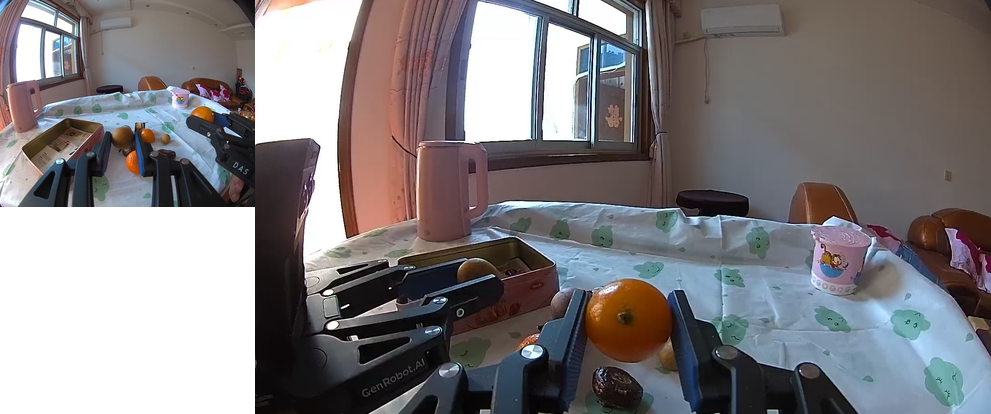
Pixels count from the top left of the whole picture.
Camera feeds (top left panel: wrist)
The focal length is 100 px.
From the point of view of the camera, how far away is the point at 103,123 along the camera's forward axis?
358mm

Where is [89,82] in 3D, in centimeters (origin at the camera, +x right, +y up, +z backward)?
(-91.1, 51.3, -229.8)

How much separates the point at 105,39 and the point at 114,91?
1.475 m

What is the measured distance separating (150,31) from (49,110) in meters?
2.782

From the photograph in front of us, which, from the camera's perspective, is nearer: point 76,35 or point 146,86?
point 146,86

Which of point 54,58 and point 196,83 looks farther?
point 196,83

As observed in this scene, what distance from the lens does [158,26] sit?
2091mm

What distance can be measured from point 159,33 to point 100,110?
8.845ft

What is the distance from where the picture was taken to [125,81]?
2.593 metres

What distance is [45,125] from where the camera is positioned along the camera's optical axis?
1.082ft

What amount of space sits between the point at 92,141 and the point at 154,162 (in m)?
0.179

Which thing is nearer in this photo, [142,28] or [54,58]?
[54,58]

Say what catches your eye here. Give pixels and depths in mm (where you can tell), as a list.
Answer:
- counter (159, 111): 450 mm
- brown round fruit (122, 137): 106 mm
- open tin (98, 128): 244 mm
- pink kettle (23, 106)
- small tan fruit (165, 138): 238 mm
- pink cup (180, 98): 450 mm

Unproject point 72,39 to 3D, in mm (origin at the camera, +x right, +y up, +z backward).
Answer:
(-1241, 1505, -1809)

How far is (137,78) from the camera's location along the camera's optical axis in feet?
8.431

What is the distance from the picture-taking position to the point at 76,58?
6.553ft

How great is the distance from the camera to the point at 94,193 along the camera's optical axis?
0.115 meters

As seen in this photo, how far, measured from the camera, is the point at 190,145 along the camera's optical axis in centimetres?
21.9
